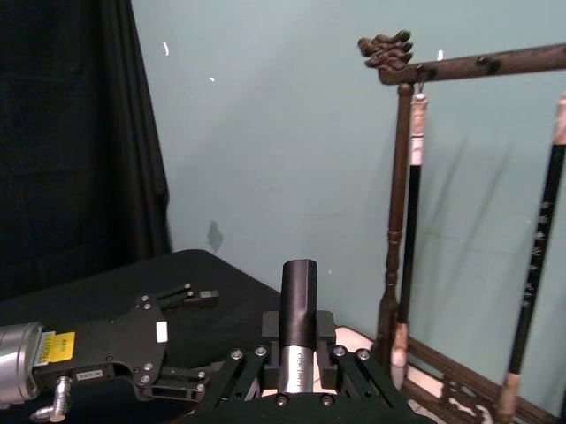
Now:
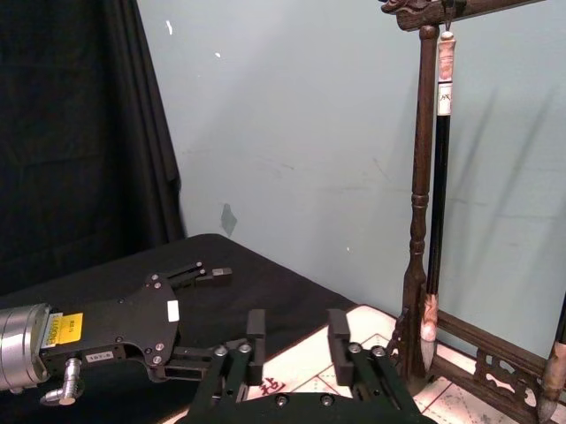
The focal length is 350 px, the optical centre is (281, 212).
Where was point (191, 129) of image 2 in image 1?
[182, 147]
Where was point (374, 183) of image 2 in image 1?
[356, 212]
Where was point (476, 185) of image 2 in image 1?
[447, 221]
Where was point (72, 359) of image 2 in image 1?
[63, 377]
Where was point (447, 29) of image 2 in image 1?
[420, 91]
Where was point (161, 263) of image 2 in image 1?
[147, 278]
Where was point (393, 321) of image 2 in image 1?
[370, 343]
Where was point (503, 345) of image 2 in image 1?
[465, 372]
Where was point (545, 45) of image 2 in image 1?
[506, 103]
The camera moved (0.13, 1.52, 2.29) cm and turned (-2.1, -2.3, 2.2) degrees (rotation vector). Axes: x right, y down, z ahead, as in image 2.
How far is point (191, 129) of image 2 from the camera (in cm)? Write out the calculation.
Match in image 1: (182, 147)
Lens distortion: small
With the camera's turn undone = (182, 147) rotated by (2.1, 2.3, -2.2) degrees = (194, 138)
Disparity in y = 138 - 129 = 9 px, too small to triangulate
Depth by eye ≈ 77.1 cm
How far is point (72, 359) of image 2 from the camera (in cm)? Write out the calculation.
Match in image 1: (63, 377)
Lens distortion: small
With the camera's turn undone = (63, 377) rotated by (2.1, 2.3, -2.2) degrees = (91, 366)
Disparity in x = 91 - 72 = 19 px
Pixels from centre = 91 - 281 = -190 px
Depth = (focal length * move right - pixels from centre * move ahead) / disparity = (350 * 0.13 - (-190) * 2.29) / 19 = (45.5 - (-435.1)) / 19 = 480.6 / 19 = 25.3 cm
